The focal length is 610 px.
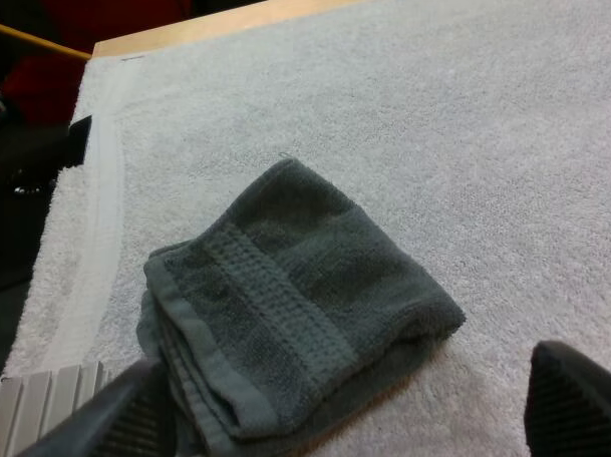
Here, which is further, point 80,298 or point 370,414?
point 80,298

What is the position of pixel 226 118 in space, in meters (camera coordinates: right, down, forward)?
(-0.069, -0.096, 0.539)

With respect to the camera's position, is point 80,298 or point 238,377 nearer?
point 238,377

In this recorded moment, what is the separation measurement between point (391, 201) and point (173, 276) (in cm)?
16.5

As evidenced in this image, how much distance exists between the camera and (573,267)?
0.361 m

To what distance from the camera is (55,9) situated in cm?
117.6

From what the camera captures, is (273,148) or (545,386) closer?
(545,386)

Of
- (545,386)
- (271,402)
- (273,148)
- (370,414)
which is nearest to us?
(545,386)

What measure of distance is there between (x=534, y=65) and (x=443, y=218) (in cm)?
17.8

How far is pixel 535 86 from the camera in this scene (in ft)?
1.569

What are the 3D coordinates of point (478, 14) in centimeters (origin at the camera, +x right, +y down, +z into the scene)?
(15.7, -19.5, 56.2)

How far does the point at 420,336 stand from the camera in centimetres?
30.0

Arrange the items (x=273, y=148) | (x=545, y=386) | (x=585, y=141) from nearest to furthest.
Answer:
1. (x=545, y=386)
2. (x=585, y=141)
3. (x=273, y=148)

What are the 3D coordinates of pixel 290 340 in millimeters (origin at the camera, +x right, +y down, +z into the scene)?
(-8, 56, 305)

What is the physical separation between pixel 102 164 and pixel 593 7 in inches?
17.47

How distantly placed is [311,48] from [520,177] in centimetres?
25.7

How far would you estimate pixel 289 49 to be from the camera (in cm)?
59.1

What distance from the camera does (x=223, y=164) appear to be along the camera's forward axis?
497 millimetres

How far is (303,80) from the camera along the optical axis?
55.2 cm

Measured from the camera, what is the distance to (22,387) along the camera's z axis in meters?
0.376

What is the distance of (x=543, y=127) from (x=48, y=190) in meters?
0.400

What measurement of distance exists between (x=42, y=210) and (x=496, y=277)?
0.360 metres

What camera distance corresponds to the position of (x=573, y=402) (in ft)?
0.269
